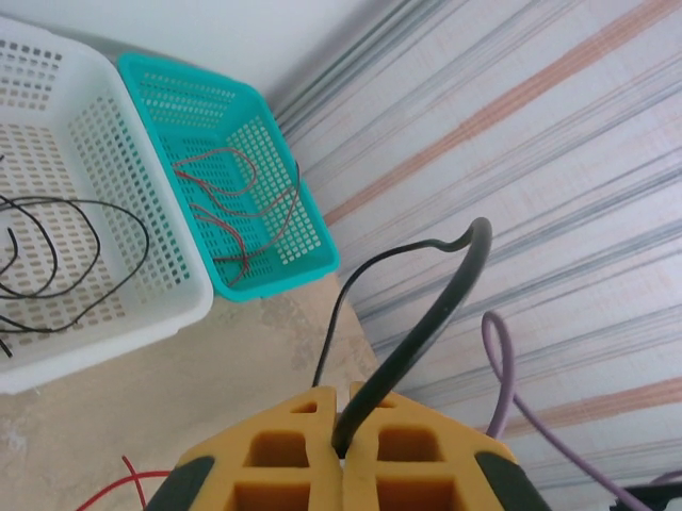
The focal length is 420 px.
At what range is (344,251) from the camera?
90.5cm

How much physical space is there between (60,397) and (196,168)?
1.272ft

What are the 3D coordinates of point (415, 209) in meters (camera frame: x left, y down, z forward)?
(-0.153, -0.085, 0.814)

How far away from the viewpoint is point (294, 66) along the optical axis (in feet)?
2.94

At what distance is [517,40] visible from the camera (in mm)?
683

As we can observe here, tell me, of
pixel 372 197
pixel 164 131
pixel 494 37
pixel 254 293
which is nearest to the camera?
pixel 254 293

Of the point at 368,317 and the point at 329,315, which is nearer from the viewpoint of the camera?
the point at 329,315

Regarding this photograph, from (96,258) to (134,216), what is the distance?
6.4 cm

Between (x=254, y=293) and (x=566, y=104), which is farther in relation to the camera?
(x=566, y=104)

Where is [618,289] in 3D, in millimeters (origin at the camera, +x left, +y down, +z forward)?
(-450, 58, 657)

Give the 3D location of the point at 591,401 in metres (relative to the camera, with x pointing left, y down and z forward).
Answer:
(-0.433, 0.253, 0.697)

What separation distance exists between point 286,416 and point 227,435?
0.036 feet

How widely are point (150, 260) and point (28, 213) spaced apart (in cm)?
12.5

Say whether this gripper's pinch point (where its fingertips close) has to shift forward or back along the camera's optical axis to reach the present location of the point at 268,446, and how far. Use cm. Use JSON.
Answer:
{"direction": "back", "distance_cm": 2.1}

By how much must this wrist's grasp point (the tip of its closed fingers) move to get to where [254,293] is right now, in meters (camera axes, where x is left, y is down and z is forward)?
(0.100, 0.014, 0.406)

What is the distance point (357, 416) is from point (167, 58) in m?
0.80

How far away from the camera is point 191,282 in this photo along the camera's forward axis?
453mm

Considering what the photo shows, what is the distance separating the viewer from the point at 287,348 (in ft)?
2.13

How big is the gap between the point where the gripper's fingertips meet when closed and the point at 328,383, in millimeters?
619

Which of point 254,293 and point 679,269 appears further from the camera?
point 679,269

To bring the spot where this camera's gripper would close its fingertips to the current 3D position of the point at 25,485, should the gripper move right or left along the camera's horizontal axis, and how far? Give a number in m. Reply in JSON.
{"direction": "left", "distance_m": 0.266}

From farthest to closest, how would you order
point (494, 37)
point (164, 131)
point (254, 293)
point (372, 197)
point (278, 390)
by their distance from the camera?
point (372, 197) → point (494, 37) → point (164, 131) → point (278, 390) → point (254, 293)

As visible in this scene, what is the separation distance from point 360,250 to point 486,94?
38.1 cm

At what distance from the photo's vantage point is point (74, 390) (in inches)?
15.99

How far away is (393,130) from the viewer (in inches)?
32.08

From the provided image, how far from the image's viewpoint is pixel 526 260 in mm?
721

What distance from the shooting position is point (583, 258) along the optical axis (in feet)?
2.22
